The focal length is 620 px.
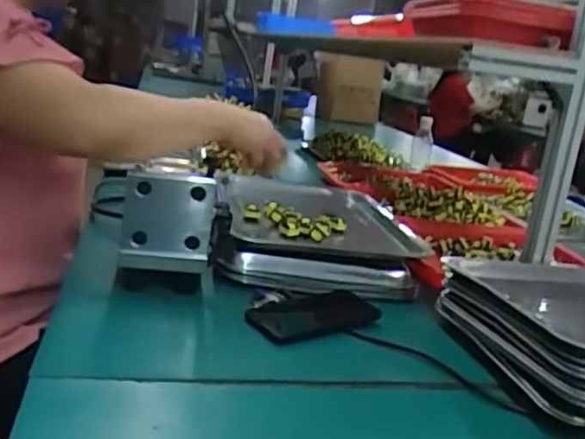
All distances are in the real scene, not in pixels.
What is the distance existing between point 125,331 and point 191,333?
0.254 ft

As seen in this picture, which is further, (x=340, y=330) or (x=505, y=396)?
(x=340, y=330)

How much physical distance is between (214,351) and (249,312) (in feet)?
0.197

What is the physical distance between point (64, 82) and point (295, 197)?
626mm

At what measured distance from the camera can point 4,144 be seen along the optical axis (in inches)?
29.08

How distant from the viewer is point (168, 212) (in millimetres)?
776

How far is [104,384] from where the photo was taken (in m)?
0.547

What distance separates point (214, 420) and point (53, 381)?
0.465 feet

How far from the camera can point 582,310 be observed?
89.1cm

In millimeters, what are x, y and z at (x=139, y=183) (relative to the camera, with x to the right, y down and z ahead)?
(-184, -43, 755)

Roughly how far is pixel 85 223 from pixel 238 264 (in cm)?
34.6

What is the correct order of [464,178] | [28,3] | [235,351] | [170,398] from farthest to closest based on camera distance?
1. [464,178]
2. [28,3]
3. [235,351]
4. [170,398]

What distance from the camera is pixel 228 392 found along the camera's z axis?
57.2 cm

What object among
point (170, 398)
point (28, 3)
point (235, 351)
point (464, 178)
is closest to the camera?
point (170, 398)

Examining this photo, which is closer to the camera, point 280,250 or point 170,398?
point 170,398

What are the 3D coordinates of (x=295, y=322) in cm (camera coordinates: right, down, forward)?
(0.4, 14.1, 84.6)

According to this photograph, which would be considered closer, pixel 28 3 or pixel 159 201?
pixel 159 201

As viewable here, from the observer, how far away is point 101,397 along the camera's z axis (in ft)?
1.761

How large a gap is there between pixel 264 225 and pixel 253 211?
0.097 ft

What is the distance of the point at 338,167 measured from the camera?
5.797ft

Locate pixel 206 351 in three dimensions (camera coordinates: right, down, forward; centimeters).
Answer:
(-10.2, 15.6, 73.8)

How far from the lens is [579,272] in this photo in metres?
0.857

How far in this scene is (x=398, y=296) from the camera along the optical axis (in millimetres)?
868
